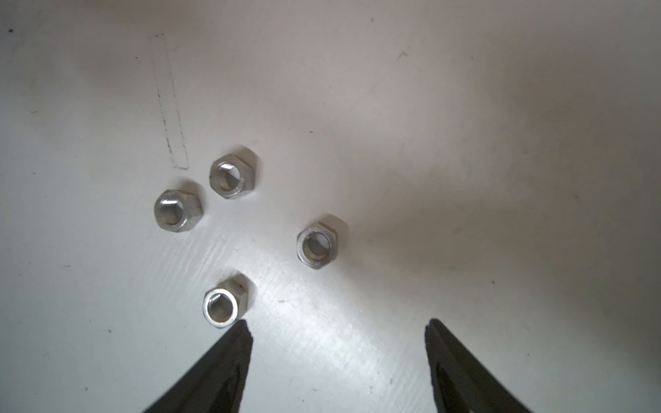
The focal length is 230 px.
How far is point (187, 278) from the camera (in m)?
0.157
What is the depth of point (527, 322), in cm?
13.9
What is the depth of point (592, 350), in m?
0.136
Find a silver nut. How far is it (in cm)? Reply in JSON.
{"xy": [232, 174], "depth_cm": 15.3}
